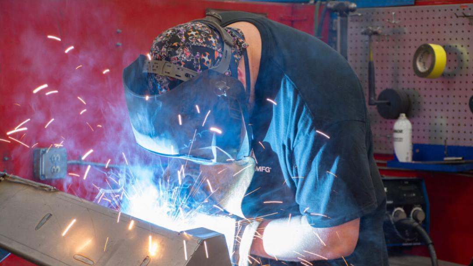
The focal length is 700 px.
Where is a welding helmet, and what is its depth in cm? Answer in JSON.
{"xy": [191, 108], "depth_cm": 150.3}
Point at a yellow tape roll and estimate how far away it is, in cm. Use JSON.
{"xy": [429, 61], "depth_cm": 270.9}
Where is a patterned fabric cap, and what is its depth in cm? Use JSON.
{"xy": [192, 51], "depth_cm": 150.7}
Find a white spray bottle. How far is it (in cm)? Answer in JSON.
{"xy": [403, 139], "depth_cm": 274.0}
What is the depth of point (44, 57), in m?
1.882
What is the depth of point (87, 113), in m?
2.009
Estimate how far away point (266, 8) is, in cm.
271.8
